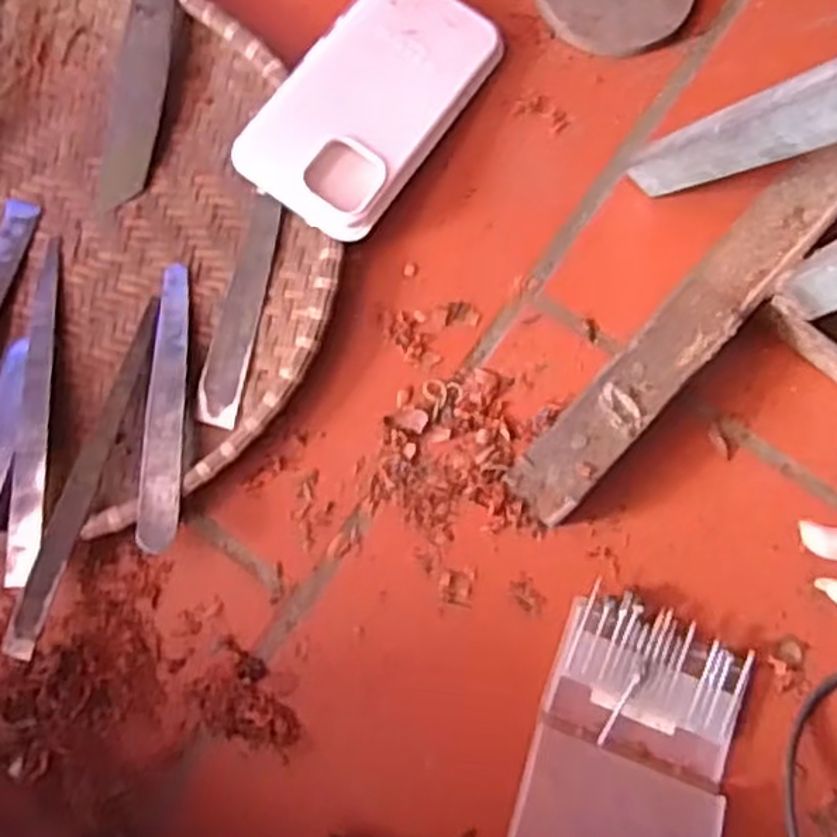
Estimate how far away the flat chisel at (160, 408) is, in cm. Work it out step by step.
Edge pixels: (176, 263), (154, 555)
Real size ≈ 16.1 cm
Size in pixels = √((176 − 154)² + (555 − 263)²) = 293 px
Focal length ≈ 880 px
Depth = focal length × real size / size in pixels = 880 × 16.1 / 293 = 48.4 cm
